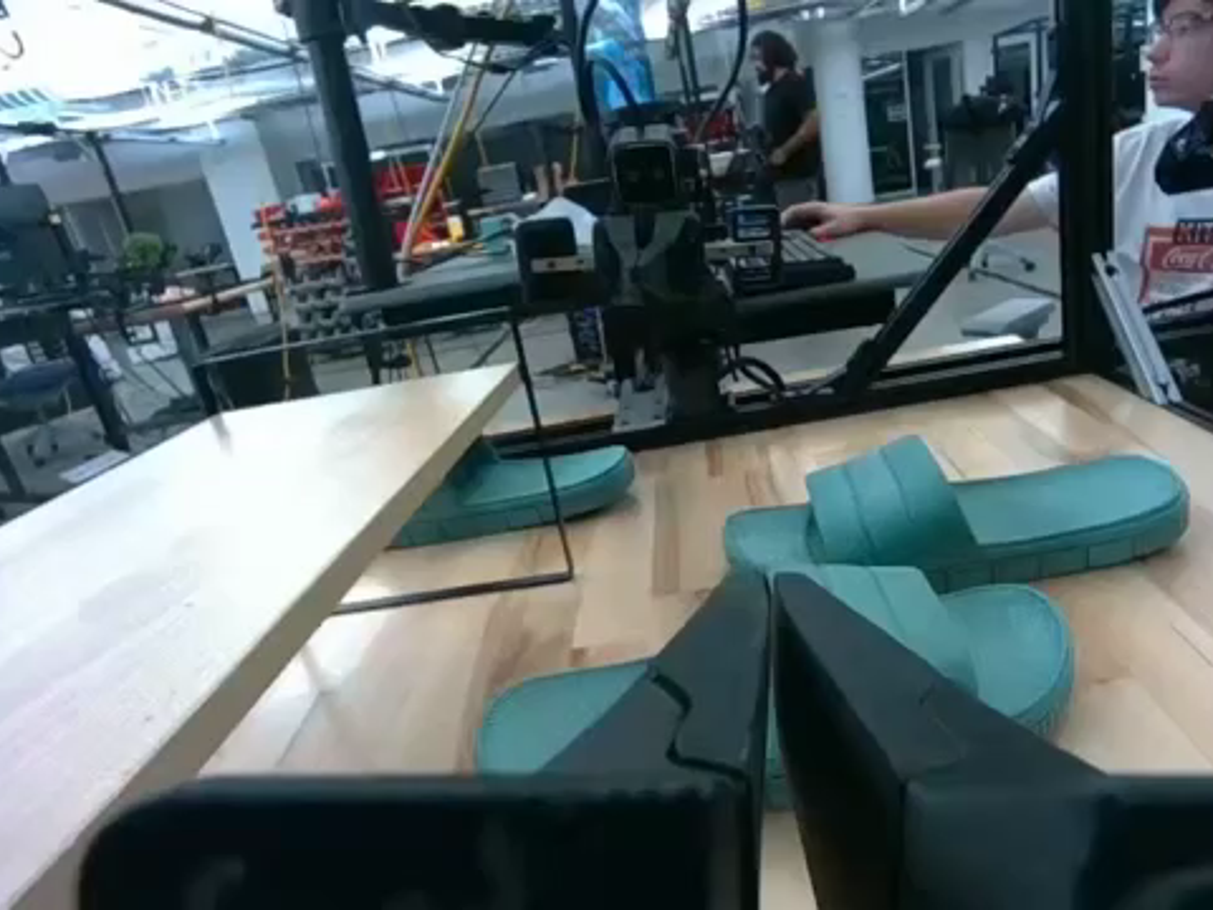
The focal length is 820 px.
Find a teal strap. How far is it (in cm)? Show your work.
Location: (883, 504)
Endpoints: (817, 539), (949, 488)
Apparent size = √((949 − 817)² + (539 − 488)²) = 142 px
Physical size ≈ 8.7 cm
Depth = focal length × physical size / apparent size = 820 × 8.7 / 142 = 50.2 cm
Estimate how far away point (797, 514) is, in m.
0.558
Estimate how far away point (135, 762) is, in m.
0.186
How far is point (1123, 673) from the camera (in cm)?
42.1
